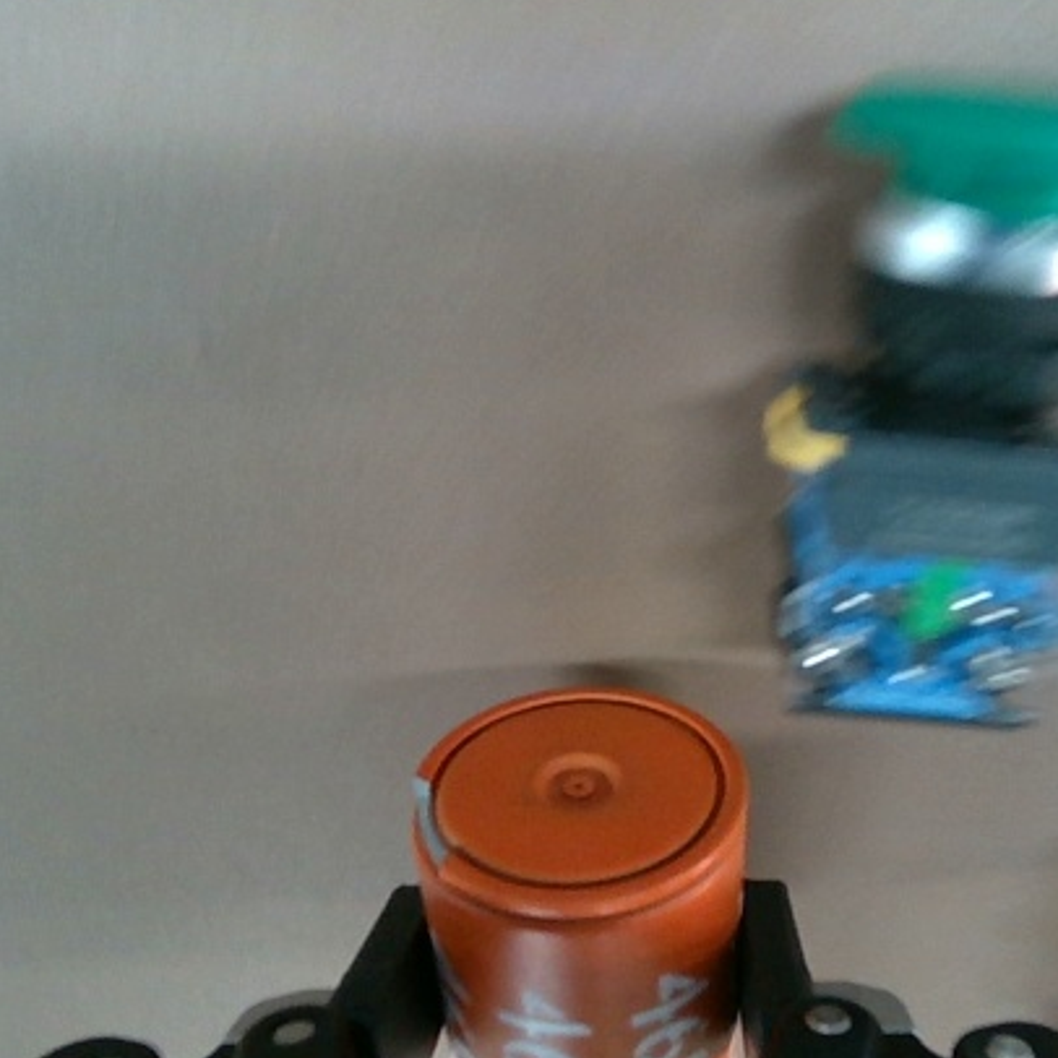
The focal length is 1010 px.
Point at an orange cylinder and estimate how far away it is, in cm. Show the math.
Position in the image: (579, 811)
Edge pixels: (431, 929), (736, 929)
Span in pixels = 736 − 431 = 305 px
True span ≈ 4.0 cm
Distance = focal length × true span ÷ span in pixels = 1010 × 4.0 ÷ 305 = 13.2 cm
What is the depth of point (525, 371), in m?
0.15
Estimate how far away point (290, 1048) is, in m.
0.11
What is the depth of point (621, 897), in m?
0.12
